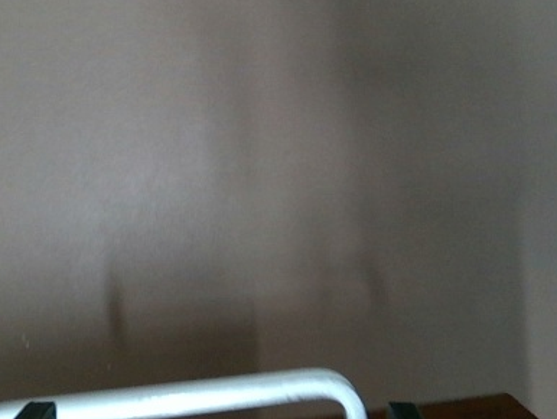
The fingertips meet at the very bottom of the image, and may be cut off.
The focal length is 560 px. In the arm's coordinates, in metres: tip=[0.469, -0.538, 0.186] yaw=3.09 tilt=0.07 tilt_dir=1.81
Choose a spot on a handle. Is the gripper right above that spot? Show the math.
Handle: pixel (168, 402)
Where the gripper would land: (236, 255)
Offset right in the picture ≈ -0.027 m
Offset up in the picture ≈ -0.029 m
Picture right, in the arm's axes = (cos(yaw), sin(yaw)) = (cos(3.09), sin(3.09)) = (-0.999, 0.052)
Picture up, in the arm's axes = (-sin(yaw), cos(yaw)) = (-0.052, -0.999)
Move = offset right × picture right + offset up × picture up = -0.027 × (-0.999, 0.052) + (-0.029) × (-0.052, -0.999) = (0.028, 0.028) m
Target = tip + move = (0.469, -0.538) + (0.028, 0.028) = (0.497, -0.510) m
Length of the move = √(0.028² + 0.028²) = 0.040 m
Lined up (within 0.02 m)? 0.040 ≥ 0.02, so no
